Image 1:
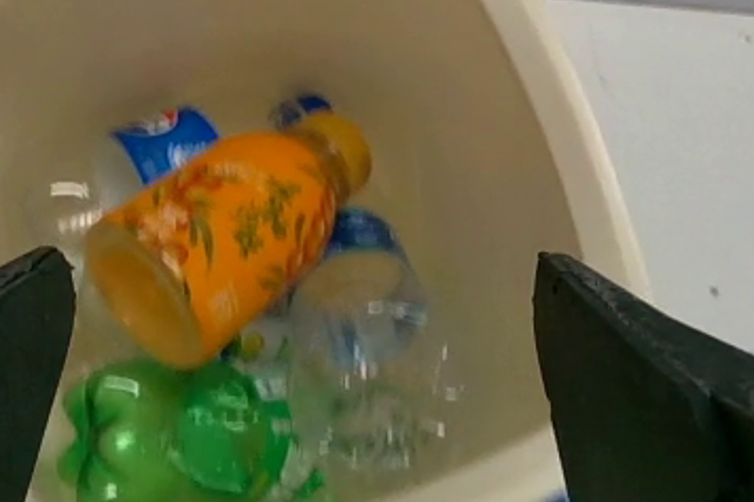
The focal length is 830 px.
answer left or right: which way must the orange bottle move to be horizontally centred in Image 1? Right
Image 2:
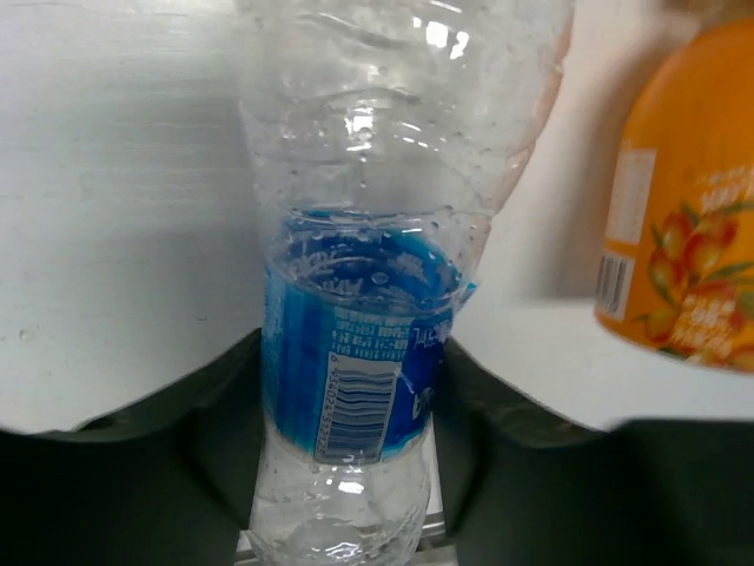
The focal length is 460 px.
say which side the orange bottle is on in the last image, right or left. Right
